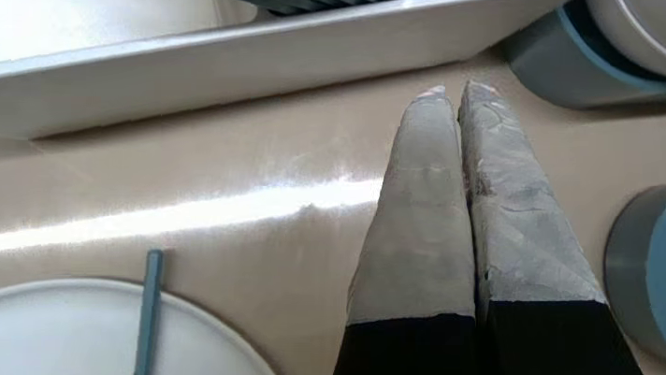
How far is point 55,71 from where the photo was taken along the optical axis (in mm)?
197

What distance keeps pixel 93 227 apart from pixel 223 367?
9.7 centimetres

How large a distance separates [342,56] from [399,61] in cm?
5.1

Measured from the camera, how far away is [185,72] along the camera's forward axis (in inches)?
9.23

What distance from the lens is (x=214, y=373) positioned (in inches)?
12.64

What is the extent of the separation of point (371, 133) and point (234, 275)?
0.351ft

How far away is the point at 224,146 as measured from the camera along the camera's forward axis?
338 mm

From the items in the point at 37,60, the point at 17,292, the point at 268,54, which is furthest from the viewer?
the point at 17,292

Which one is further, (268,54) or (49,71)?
(268,54)

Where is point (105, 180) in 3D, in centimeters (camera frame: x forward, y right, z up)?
(33.0, -11.7, 0.5)

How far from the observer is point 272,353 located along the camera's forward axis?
13.06 inches

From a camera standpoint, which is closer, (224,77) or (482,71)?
(224,77)

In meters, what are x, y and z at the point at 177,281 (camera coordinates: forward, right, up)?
(0.330, -0.079, -0.047)

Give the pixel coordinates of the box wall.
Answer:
(176,68)

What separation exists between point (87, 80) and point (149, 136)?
0.388 feet

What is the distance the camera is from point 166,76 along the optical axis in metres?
0.235

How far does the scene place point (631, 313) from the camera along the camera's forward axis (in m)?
0.331

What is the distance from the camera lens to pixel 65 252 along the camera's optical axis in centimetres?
32.6
